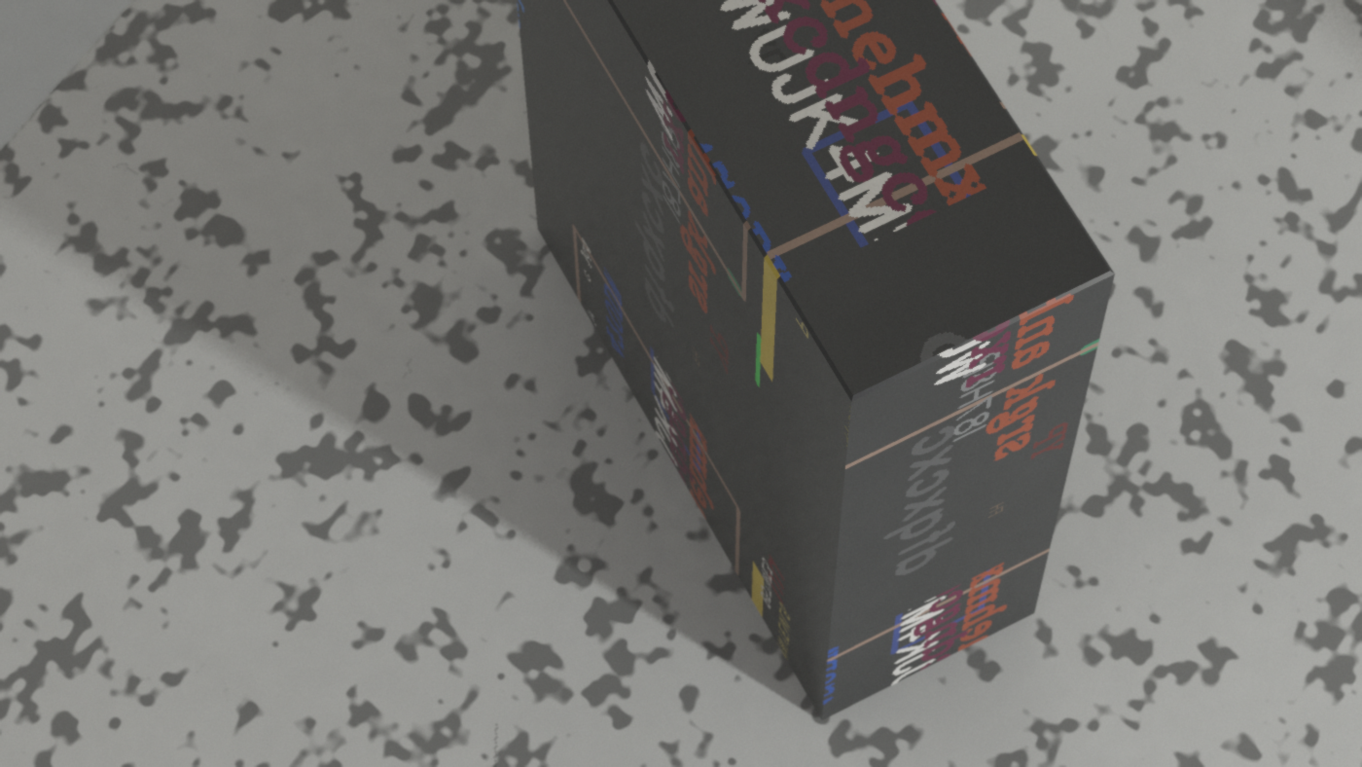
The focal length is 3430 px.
**Tell me the distance from the viewpoint to the spot at (688, 113). (Unit: centimeters) No need to be exact. Number only.**
74

**Can you estimate how far the box at (826, 305) is from the spot at (1309, 370), in centimeters? No need to be exact. Number only.**
25

**closest to cam between the box at (826, 305) and the spot at (527, 197)?**
box at (826, 305)

**Where along the depth axis is the spot at (661, 300), counting from the camera, in centimeters? No need to be exact. Number only.**
84

**Depth estimate for the spot at (827, 639), please. (Unit: centimeters) No need to be exact. Number only.**
83

